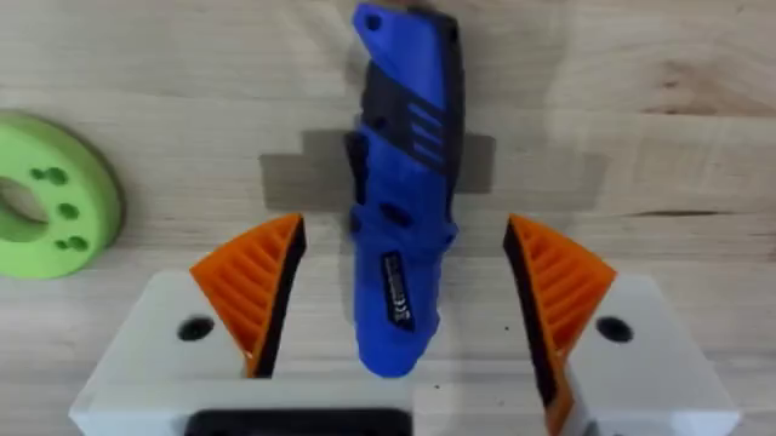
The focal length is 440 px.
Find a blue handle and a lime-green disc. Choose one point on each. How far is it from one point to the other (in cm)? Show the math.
Blue handle: pixel (403, 144), depth: about 19.5 cm
Lime-green disc: pixel (50, 164), depth: about 21.3 cm
Difference across the image: about 16.9 cm
Depth difference = 21.3 - 19.5 = 1.8 cm
Straight-line distance = sqrt(difference across the image^2 + depth difference^2) = sqrt(16.9^2 + 1.8^2) = 17.0 cm
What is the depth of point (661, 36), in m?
0.219
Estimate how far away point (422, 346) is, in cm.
24.9
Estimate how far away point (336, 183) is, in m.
0.246
